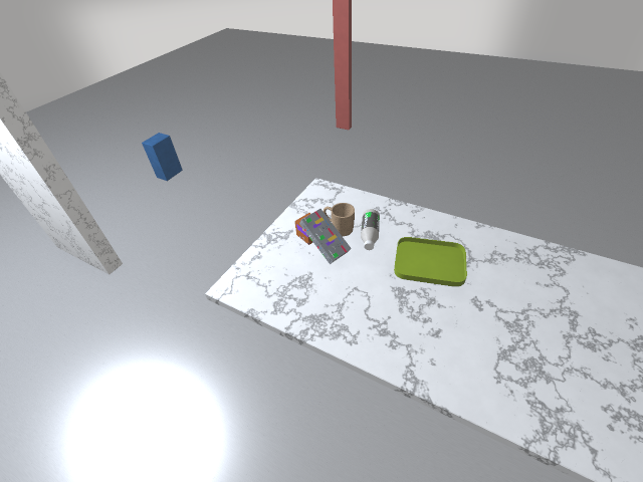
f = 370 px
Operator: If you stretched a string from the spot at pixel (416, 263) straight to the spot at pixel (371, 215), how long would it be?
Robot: Approximately 21.3 centimetres.
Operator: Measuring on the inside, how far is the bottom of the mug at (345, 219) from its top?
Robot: Approximately 8.2 centimetres.
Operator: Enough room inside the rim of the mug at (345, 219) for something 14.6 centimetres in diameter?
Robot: No.
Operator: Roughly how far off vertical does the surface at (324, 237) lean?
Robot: Approximately 60°.
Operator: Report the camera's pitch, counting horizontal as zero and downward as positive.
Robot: Approximately 44°.
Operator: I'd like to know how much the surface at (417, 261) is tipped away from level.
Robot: Approximately 0°.
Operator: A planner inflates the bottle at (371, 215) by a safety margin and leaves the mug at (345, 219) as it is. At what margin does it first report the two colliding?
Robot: Approximately 2.5 centimetres.
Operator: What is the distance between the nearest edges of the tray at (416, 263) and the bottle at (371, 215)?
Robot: Approximately 6.0 centimetres.
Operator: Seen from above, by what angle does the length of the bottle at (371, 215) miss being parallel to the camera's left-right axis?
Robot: Approximately 82°.
